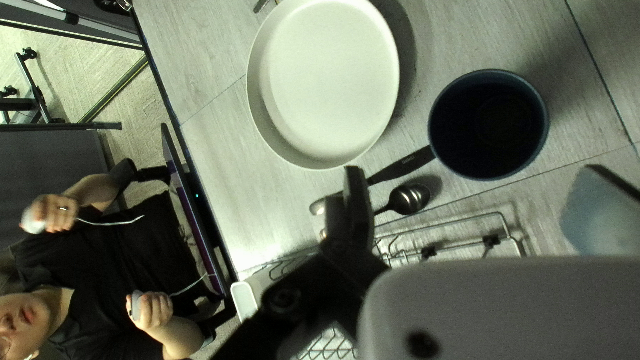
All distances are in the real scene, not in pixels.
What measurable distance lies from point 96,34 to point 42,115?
6.537 ft

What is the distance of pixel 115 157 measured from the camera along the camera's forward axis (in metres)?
2.586

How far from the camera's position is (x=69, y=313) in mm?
1042

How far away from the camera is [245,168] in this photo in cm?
63.1

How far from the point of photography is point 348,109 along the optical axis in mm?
503

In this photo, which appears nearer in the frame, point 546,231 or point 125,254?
point 546,231

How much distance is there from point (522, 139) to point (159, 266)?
1.061 meters

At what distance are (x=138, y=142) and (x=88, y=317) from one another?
1.580 meters

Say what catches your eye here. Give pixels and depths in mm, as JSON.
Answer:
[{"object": "person", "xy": [113, 247], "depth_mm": 1112}]

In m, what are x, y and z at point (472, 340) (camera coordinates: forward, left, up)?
(0.067, -0.029, -0.030)

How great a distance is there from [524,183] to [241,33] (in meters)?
0.466

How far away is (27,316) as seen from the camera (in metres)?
0.946

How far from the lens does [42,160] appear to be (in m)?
2.196

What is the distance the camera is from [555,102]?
0.379 metres

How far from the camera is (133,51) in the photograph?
225.8 centimetres

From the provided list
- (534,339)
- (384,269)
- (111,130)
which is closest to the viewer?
(534,339)

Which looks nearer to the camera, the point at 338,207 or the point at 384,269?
the point at 384,269

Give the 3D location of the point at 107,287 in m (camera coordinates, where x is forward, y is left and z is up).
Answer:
(1.070, 0.619, -0.327)
